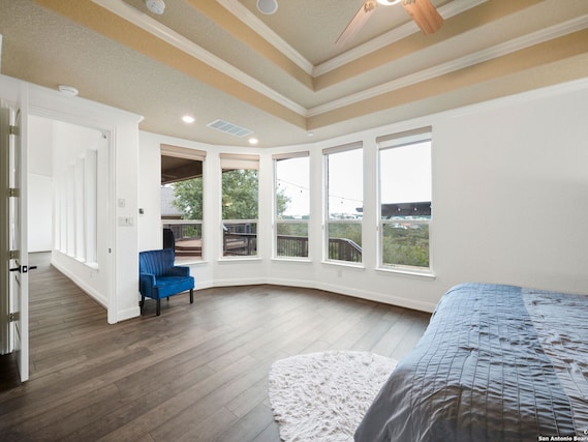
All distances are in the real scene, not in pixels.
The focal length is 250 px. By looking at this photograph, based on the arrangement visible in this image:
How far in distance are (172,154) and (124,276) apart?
6.78 ft

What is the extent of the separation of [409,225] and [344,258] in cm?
125

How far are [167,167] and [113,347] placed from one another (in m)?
2.84

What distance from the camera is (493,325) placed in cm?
147

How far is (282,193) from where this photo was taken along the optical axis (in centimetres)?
494

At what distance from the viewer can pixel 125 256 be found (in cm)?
328

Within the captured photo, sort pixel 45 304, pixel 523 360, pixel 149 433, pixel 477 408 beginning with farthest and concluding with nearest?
pixel 45 304 → pixel 149 433 → pixel 523 360 → pixel 477 408

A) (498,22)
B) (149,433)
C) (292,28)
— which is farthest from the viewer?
(292,28)

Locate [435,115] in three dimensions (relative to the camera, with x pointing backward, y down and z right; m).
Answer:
(-3.34, -1.41, 1.90)

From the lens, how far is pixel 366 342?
263 cm

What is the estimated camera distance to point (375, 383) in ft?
6.35

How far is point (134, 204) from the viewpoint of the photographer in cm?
334

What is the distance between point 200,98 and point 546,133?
383 cm

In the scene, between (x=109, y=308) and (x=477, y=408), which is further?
(x=109, y=308)

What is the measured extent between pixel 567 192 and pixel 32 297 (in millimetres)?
7526

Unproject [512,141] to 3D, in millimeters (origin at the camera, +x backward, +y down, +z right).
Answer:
(-2894, -927, 2537)

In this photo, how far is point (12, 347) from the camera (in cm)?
249

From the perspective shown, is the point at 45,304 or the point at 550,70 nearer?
the point at 550,70

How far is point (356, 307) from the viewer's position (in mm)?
3633

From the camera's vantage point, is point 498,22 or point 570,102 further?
point 570,102

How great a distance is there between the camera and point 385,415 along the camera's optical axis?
3.50 feet

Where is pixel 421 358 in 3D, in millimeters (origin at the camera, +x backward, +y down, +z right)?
(-1159, 637, 590)

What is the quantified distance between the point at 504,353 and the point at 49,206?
1311 cm
